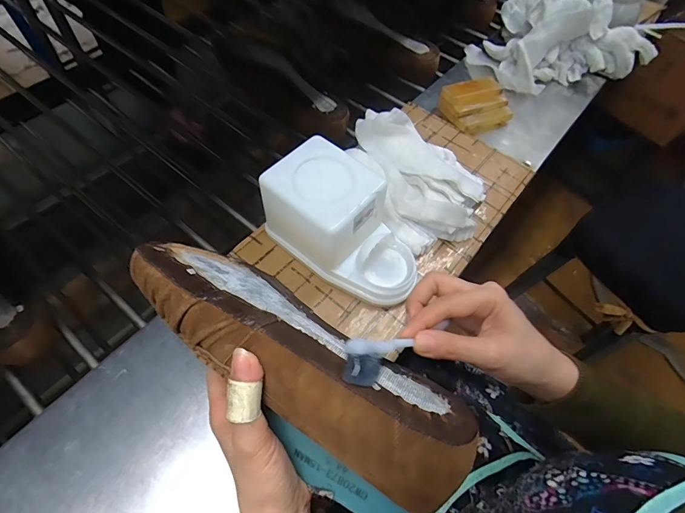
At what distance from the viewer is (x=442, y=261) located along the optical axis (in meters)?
0.470

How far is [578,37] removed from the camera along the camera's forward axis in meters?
0.664

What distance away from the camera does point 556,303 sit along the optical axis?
48.59 inches

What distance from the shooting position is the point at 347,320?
0.422m

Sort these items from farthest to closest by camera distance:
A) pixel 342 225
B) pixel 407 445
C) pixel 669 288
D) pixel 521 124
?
pixel 669 288 → pixel 521 124 → pixel 342 225 → pixel 407 445

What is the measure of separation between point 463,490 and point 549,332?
44.00 inches

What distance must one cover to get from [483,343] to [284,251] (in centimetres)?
27.3

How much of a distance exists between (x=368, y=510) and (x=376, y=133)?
0.430 m

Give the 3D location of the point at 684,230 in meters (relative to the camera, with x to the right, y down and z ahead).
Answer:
(0.734, -0.055, 0.796)

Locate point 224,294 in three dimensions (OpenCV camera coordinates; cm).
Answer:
(-7.9, 2.6, 24.7)

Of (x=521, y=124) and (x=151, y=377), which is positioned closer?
(x=151, y=377)

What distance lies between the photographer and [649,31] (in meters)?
0.764

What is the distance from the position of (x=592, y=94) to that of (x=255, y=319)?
80.6 cm

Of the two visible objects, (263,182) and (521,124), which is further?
(521,124)

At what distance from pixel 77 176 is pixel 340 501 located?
974 millimetres

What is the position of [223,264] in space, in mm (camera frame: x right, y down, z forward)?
(-98, 7, 305)

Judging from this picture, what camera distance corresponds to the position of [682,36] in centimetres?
97.0

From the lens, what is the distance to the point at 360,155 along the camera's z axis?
494mm

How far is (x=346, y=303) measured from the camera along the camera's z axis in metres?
0.431

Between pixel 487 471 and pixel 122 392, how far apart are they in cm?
36.5

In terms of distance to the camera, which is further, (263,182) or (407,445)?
(263,182)

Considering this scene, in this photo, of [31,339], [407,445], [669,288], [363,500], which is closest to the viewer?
[407,445]

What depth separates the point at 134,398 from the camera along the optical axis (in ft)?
1.233
